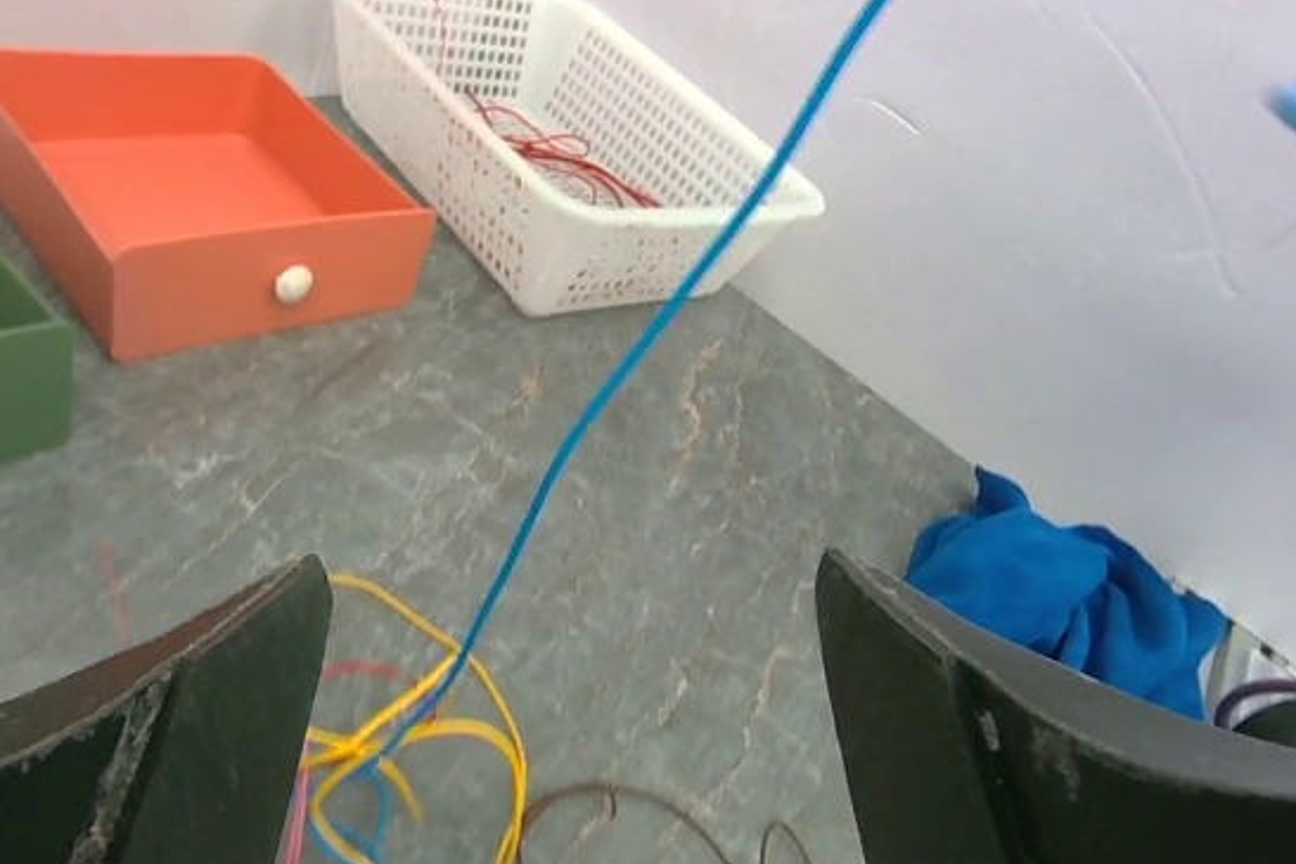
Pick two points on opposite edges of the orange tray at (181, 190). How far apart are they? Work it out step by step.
Real size ≈ 22.7 cm
Edges: (1, 202), (432, 215)
Size in pixels = √((432 − 1)² + (215 − 202)²) = 431 px
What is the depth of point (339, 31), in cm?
65.7
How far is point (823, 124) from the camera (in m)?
0.71
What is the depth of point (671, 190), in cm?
75.4
